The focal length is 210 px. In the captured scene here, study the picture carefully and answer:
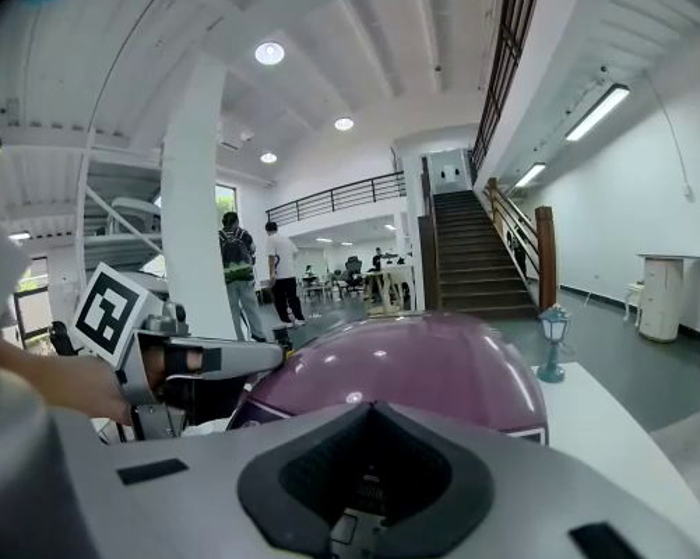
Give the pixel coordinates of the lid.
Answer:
(419,361)

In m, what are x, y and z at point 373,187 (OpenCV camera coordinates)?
(0.732, -3.025, 6.691)

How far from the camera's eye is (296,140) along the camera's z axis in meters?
7.10

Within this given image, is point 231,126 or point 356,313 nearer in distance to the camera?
point 356,313

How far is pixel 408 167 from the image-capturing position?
2398 mm

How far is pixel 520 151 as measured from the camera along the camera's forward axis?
2.54 metres

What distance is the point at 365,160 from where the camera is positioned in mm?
6775

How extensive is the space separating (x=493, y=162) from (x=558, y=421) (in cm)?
430.1

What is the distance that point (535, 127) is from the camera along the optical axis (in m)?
1.82

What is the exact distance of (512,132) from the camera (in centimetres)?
201.9

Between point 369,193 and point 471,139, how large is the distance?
4079mm

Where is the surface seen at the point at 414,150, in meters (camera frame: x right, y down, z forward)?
(2.217, -4.769, 6.907)

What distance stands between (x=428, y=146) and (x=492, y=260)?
19.113ft

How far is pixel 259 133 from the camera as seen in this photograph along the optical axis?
6033 millimetres

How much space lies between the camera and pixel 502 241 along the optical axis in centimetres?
313.2

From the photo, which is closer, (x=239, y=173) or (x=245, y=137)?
(x=245, y=137)

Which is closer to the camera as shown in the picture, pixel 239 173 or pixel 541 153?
pixel 541 153

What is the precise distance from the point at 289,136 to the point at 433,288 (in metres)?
7.45
